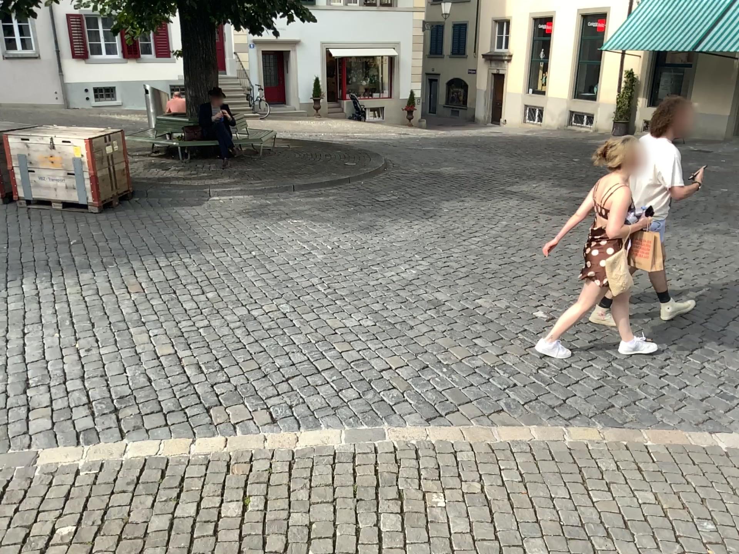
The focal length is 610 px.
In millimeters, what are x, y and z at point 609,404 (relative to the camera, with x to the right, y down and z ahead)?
(1623, 837, 4051)

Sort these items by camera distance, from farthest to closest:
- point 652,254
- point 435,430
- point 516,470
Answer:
point 652,254, point 435,430, point 516,470

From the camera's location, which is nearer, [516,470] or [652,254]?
[516,470]

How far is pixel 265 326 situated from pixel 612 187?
278 centimetres

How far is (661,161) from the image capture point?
4586 mm

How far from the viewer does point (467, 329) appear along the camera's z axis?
4996 mm

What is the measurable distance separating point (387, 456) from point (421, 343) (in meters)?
1.42

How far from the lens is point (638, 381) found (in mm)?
4285

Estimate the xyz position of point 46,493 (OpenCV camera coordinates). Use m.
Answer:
(-1.61, 1.10, 3.11)

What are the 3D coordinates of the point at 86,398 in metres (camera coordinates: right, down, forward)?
(-1.78, 0.78, 3.95)

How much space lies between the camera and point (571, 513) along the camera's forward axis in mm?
3029

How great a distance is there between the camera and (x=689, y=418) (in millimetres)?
3902

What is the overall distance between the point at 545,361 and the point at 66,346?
3.58 m

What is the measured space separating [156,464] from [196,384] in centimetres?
84

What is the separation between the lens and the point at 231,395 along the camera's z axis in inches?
159

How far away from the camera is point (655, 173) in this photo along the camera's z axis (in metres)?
4.60

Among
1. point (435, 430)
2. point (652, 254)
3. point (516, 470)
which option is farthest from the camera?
point (652, 254)

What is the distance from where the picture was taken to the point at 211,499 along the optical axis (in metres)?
3.10

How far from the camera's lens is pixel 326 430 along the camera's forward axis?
12.2 ft

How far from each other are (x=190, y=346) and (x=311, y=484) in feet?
5.97

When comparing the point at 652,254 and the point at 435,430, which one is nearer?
the point at 435,430

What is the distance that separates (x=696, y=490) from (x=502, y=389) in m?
1.30
